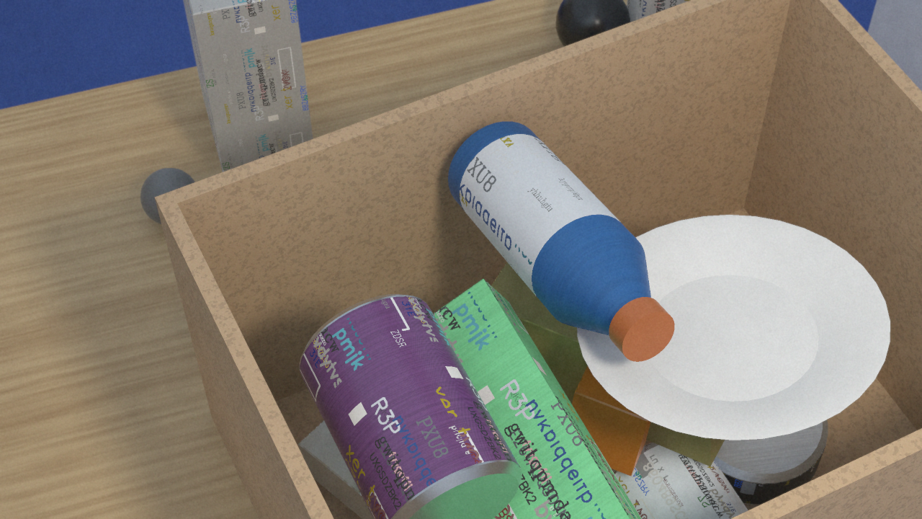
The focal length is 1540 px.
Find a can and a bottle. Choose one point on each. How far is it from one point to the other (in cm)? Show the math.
Can: pixel (407, 414), depth ≈ 73.0 cm
Bottle: pixel (559, 238), depth ≈ 78.3 cm
Gap across the image ≈ 11.3 cm
Depth gap = 78.3 − 73.0 = 5.3 cm
Total distance = √(gap across the image² + depth gap²) = √(11.3² + 5.3²) = 12.5 cm
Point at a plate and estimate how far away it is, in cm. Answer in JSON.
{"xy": [749, 330], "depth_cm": 81.6}
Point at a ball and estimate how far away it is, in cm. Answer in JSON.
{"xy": [588, 19], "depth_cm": 112.1}
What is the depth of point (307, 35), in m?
2.307
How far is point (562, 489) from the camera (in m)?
0.766
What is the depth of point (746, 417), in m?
0.764
